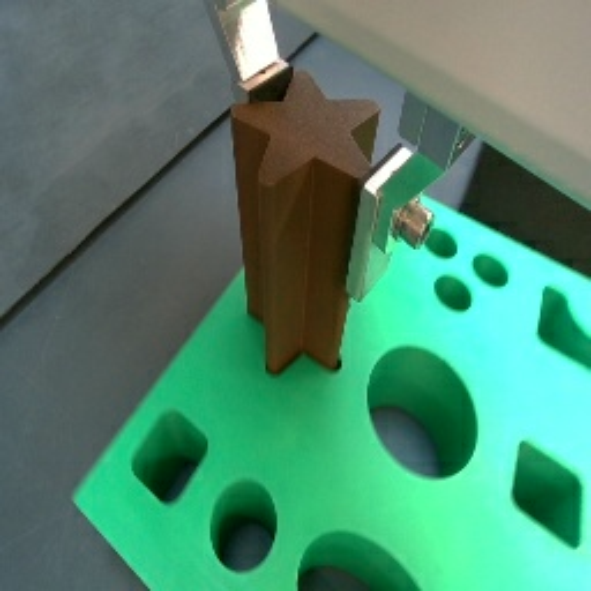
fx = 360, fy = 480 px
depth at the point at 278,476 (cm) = 15.0
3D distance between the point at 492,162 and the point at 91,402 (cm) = 30.8
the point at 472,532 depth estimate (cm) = 14.3
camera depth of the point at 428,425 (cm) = 20.7
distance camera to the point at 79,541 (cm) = 18.1
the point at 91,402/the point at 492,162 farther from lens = point at 492,162
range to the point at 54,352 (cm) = 23.4
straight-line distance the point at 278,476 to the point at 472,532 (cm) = 7.9
